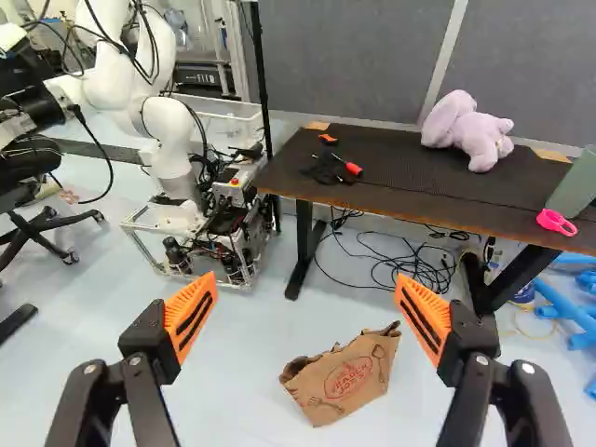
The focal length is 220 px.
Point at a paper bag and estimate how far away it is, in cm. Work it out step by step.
Position in the image: (346, 380)
Endpoints: (294, 399), (394, 356)
Apparent size = √((394 − 294)² + (399 − 356)²) = 109 px
Real size ≈ 33.5 cm
Depth = focal length × real size ÷ apparent size = 220 × 33.5 ÷ 109 = 67.6 cm
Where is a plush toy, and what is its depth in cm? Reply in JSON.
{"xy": [467, 133], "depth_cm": 72.8}
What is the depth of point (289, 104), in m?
1.129
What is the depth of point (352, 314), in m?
1.052
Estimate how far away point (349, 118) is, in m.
1.094
